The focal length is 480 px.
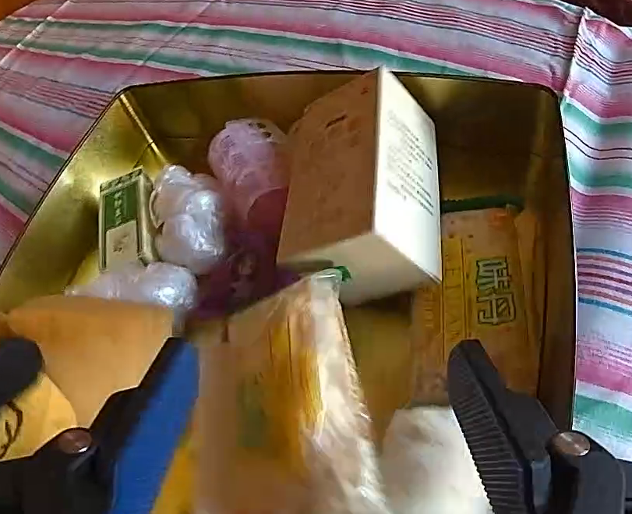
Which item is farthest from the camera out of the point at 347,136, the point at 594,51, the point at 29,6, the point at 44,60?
the point at 29,6

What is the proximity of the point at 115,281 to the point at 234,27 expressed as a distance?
0.918 ft

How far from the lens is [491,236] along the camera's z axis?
0.680 ft

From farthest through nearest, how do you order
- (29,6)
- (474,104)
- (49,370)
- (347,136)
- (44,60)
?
(29,6) > (44,60) > (474,104) > (347,136) > (49,370)

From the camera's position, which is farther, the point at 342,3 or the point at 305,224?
the point at 342,3

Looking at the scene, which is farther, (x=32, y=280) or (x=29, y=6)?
(x=29, y=6)

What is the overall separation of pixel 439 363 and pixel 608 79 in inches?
10.02

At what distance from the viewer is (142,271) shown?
0.231 metres

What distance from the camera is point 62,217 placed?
26.8 cm

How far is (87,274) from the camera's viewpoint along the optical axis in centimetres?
28.2

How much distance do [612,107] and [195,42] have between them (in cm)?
35.5

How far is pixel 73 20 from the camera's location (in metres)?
0.531

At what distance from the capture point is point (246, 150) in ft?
0.842

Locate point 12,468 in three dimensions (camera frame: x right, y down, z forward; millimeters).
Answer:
(-54, 39, 68)

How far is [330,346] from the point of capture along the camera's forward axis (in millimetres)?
171

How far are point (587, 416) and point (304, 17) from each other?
36.8 cm

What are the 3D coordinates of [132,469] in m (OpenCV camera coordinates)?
(-0.033, 0.039, 0.076)

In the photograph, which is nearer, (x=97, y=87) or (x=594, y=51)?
(x=594, y=51)

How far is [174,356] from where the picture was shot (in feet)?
0.353

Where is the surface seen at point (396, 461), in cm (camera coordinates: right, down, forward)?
(2.6, 6.8, 14.7)

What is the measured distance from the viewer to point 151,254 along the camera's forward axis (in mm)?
241

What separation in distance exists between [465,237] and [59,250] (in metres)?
0.235

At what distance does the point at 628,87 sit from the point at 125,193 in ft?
1.117
